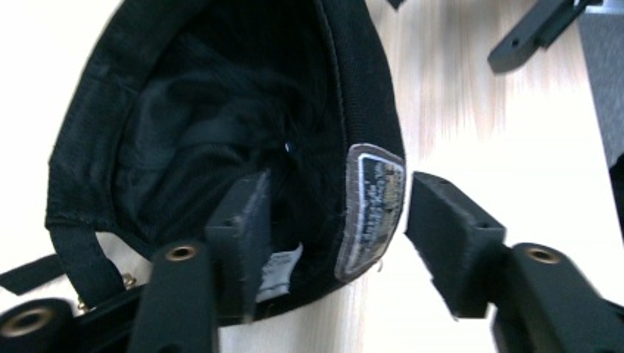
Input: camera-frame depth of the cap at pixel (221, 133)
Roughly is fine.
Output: ~20 cm.
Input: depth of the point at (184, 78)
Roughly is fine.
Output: ~20 cm.
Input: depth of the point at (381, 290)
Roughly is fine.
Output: ~17 cm.
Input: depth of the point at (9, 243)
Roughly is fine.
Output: ~19 cm.
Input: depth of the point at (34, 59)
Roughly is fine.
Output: ~25 cm.
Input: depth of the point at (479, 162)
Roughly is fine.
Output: ~19 cm.
